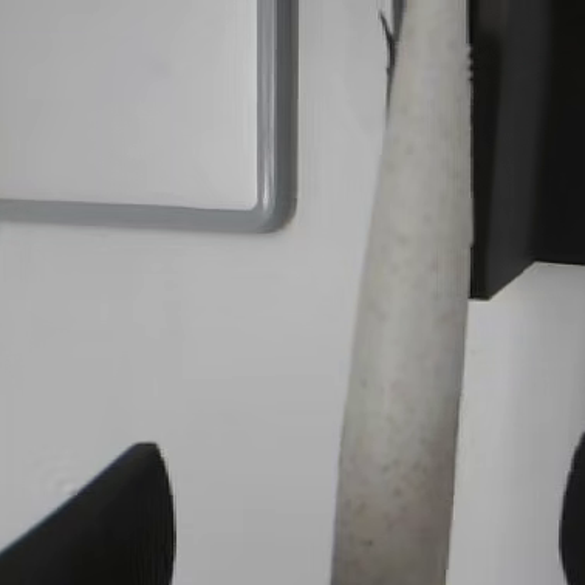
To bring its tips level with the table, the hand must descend 139 mm.
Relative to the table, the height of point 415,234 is 140 mm.
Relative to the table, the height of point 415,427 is 143 mm.
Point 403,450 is 144 mm above the table.
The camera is 248 mm above the table.
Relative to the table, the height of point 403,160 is 139 mm.
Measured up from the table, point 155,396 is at 0 mm.
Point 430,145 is 138 mm above the table.
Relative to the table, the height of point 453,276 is 138 mm.
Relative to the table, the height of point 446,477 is 139 mm.
